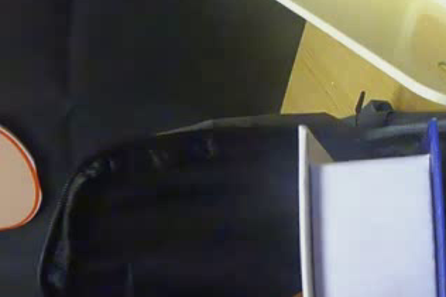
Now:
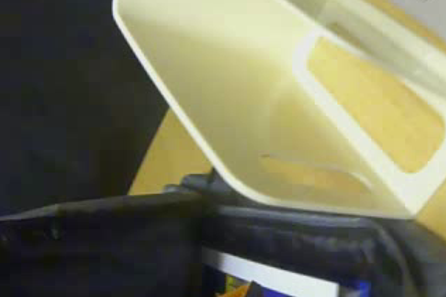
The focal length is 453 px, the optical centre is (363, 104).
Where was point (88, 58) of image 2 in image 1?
[205, 32]
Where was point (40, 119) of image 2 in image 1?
[169, 103]
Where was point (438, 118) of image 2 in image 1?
out of view
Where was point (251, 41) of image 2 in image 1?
out of view
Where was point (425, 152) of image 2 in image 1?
out of view
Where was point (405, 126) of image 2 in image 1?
out of view
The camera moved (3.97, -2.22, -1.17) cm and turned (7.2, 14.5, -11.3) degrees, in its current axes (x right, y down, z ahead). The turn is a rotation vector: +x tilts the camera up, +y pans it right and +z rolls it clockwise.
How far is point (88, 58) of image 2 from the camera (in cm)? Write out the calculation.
Same point in image 1: (205, 32)
Lens distortion: too large to triangulate
Estimated depth ≈ 49.1 cm
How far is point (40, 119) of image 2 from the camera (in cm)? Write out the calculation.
Same point in image 1: (169, 103)
Lens distortion: too large to triangulate
Estimated depth ≈ 48.6 cm
